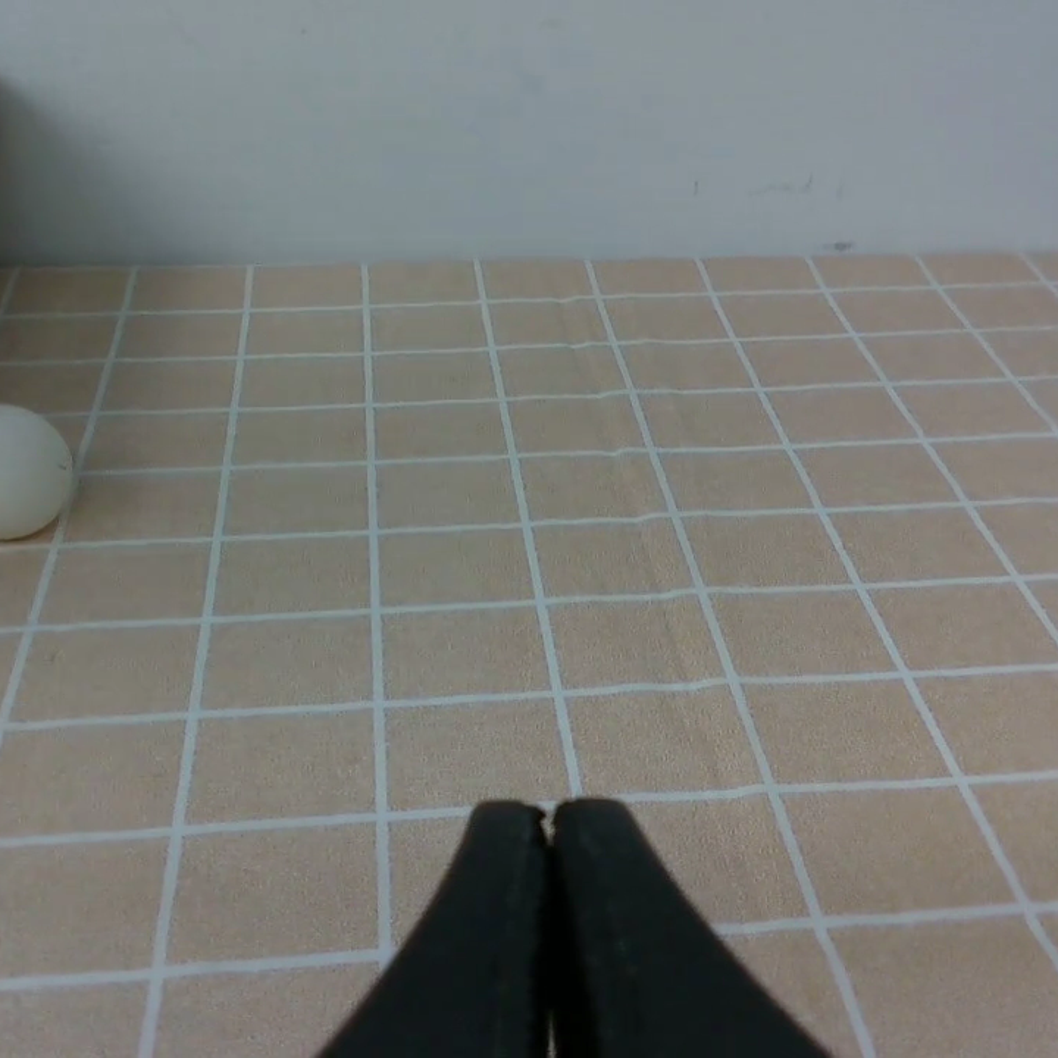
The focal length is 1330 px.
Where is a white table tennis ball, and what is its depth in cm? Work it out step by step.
Position in the image: (2, 453)
Opposite edges: (0, 404), (0, 538)
Size in pixels = 538 - 404 = 134 px
Actual size ≈ 4.0 cm
Depth = focal length * actual size / size in pixels = 1330 * 4.0 / 134 = 39.7 cm
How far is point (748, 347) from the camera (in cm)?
50.7
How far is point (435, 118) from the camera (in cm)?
53.6
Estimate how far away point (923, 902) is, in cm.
30.1
